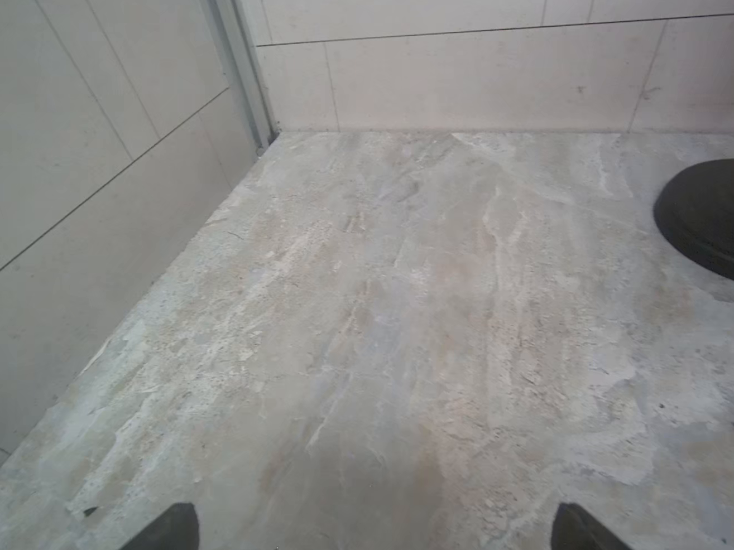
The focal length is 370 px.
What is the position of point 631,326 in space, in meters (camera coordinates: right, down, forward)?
(0.144, 0.027, 0.198)

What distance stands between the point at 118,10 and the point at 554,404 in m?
0.38

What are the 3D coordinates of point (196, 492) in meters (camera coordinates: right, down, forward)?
(-0.080, 0.096, 0.172)

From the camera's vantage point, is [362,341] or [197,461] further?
[362,341]

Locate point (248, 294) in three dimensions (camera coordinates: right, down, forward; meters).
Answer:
(-0.081, 0.014, 0.260)

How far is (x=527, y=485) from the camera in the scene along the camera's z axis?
0.499 feet

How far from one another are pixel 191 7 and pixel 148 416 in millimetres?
324

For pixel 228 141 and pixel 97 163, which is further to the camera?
pixel 228 141

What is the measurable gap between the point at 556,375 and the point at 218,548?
17.4 cm

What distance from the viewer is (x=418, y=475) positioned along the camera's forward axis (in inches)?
6.37

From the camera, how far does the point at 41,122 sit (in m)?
0.25

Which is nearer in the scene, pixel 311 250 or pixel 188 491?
pixel 188 491

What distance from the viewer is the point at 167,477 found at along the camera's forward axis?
0.18 metres

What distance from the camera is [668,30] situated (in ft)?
1.05

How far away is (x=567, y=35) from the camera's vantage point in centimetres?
34.5

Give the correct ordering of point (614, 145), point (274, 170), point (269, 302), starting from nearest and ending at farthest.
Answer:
point (269, 302) < point (614, 145) < point (274, 170)

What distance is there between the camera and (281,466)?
0.573 feet

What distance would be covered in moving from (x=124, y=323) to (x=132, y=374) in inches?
1.91

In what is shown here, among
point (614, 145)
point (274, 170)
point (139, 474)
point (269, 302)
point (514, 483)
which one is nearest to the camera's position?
point (514, 483)

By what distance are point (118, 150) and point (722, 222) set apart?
417 millimetres

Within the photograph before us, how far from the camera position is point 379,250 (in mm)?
271

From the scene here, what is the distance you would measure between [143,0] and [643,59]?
418 millimetres

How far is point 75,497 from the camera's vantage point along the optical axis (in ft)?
0.59
